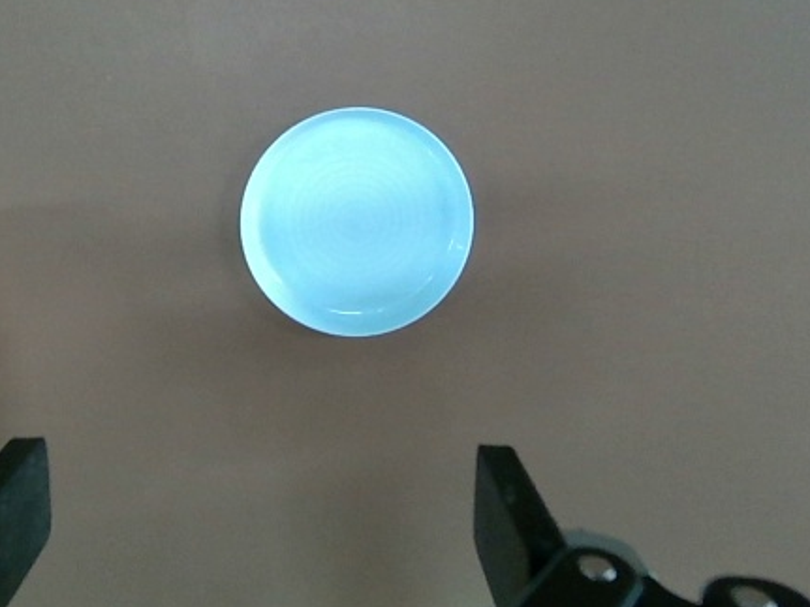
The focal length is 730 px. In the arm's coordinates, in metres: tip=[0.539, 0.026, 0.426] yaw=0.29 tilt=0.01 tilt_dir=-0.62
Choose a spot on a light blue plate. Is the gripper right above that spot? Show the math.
Light blue plate: pixel (356, 207)
Where the gripper would land: (295, 206)
Offset right in the image ≈ 0.049 m
Offset up in the image ≈ -0.001 m
Image right, in the arm's axes = (cos(yaw), sin(yaw)) = (cos(0.29), sin(0.29)) = (0.958, 0.286)
Image up, in the arm's axes = (-sin(yaw), cos(yaw)) = (-0.286, 0.958)
Move = offset right × image right + offset up × image up = 0.049 × (0.958, 0.286) + (-0.001) × (-0.286, 0.958) = (0.047, 0.013) m
Target = tip + move = (0.539, 0.026) + (0.047, 0.013) = (0.586, 0.039) m
Length of the move = √(0.047² + 0.013²) = 0.049 m
Lined up (within 0.02 m)? 0.049 ≥ 0.02, so no
